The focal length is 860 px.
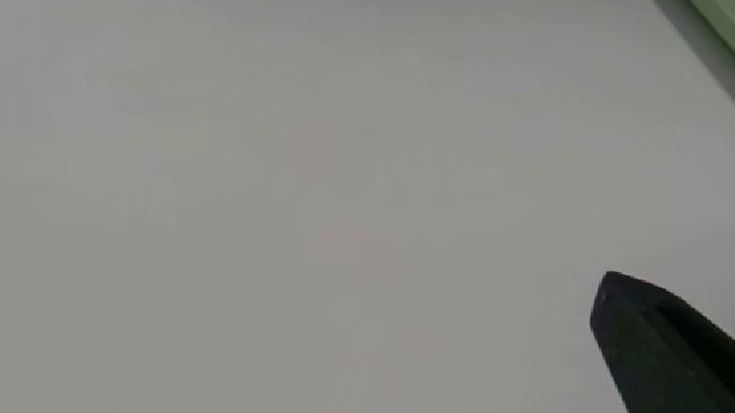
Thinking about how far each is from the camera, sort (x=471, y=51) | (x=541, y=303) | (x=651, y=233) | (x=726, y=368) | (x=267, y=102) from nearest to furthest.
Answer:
(x=726, y=368) → (x=541, y=303) → (x=651, y=233) → (x=267, y=102) → (x=471, y=51)

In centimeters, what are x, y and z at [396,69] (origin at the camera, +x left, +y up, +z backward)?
(-1.0, 5.3, -35.5)

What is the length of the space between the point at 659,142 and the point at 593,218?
0.054 metres

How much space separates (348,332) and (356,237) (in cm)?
4.1

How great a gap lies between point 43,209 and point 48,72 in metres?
0.090

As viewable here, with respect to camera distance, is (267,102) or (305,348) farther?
(267,102)

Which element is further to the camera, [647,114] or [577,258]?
[647,114]

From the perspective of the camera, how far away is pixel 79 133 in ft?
1.004

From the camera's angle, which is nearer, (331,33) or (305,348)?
(305,348)

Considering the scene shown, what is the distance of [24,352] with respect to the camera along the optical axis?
0.221m

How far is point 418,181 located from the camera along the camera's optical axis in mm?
297

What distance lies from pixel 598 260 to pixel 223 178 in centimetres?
12.1

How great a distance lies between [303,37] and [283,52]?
0.050 ft

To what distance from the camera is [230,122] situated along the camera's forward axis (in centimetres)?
31.7

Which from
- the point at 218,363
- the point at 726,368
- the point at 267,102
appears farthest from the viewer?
the point at 267,102

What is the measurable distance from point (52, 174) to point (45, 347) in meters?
0.083

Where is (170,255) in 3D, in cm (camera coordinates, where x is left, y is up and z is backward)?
(6.0, -1.5, -25.8)

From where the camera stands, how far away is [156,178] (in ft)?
0.944

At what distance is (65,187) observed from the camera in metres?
0.280

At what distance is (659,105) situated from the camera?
34.7cm

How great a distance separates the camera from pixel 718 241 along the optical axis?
28.5 cm

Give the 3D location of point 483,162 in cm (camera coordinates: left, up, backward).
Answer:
(-3.8, 1.4, -30.9)

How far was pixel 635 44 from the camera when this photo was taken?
0.384m
